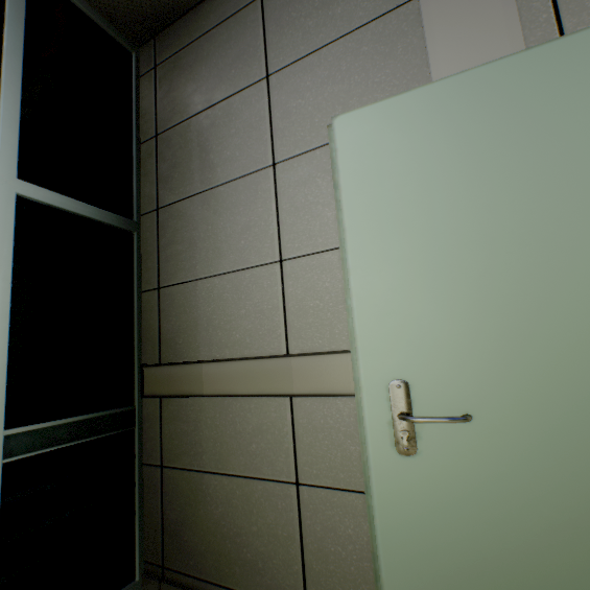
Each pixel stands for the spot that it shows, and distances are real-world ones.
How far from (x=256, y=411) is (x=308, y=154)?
122 centimetres

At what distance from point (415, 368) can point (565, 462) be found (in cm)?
42

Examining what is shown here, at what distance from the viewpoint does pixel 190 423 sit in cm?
169

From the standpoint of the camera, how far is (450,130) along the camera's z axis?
3.67ft

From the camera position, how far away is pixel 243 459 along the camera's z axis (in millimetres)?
1525

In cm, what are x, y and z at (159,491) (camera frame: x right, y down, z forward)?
(-73, 105, 173)

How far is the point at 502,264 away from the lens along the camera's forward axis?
1013 mm

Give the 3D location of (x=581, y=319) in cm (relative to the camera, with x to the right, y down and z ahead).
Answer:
(76, 7, 93)

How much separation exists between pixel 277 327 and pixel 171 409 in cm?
78

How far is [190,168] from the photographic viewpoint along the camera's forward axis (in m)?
1.91

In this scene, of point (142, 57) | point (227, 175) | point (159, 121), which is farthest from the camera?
point (142, 57)

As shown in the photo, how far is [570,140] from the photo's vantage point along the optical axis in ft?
3.27

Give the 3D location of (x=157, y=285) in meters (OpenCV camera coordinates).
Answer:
(-0.81, -0.05, 1.92)

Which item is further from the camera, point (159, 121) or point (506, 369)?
point (159, 121)

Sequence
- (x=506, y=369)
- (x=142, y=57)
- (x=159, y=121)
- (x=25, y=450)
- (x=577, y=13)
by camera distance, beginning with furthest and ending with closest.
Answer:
(x=142, y=57) → (x=159, y=121) → (x=25, y=450) → (x=577, y=13) → (x=506, y=369)

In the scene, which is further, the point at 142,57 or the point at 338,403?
the point at 142,57

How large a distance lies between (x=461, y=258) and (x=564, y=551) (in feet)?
2.66

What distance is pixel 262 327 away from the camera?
157 cm

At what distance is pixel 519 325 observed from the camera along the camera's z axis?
977 mm

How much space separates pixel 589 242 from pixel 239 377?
1.32m

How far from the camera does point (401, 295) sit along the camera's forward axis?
1.10m

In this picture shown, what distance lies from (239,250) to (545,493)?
143 centimetres

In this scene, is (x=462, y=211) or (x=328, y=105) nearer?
(x=462, y=211)
